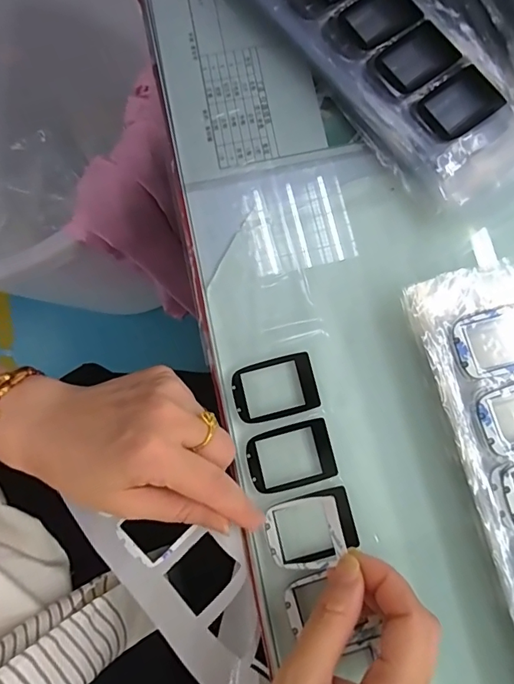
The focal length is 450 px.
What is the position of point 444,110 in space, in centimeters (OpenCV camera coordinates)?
(12.2, -15.0, 27.2)

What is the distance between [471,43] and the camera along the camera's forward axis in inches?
11.00

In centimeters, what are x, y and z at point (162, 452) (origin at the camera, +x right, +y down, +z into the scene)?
(-4.5, 5.4, 23.6)

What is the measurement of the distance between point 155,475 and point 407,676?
142 mm

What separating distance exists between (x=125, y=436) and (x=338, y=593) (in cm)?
13.1

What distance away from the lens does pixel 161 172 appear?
51.7 centimetres

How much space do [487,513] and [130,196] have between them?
467mm

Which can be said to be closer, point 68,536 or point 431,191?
point 431,191

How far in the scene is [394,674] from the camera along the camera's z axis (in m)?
0.200

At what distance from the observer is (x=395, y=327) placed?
27.8 cm

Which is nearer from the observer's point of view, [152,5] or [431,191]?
[431,191]

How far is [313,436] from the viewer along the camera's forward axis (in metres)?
0.282

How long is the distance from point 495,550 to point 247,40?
14.43 inches

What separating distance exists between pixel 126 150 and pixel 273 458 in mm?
411

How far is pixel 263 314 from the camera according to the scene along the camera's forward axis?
29.8 cm

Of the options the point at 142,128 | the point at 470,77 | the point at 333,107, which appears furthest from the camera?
the point at 142,128

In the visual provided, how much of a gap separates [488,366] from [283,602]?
17.9cm

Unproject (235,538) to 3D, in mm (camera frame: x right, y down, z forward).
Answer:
(-11, 115, 281)

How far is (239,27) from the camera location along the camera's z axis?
1.044 ft

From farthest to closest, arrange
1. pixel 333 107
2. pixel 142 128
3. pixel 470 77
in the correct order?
pixel 142 128 → pixel 333 107 → pixel 470 77

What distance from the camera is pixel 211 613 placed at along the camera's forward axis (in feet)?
0.905

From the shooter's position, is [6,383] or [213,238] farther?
[213,238]

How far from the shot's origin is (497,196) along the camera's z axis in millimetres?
278
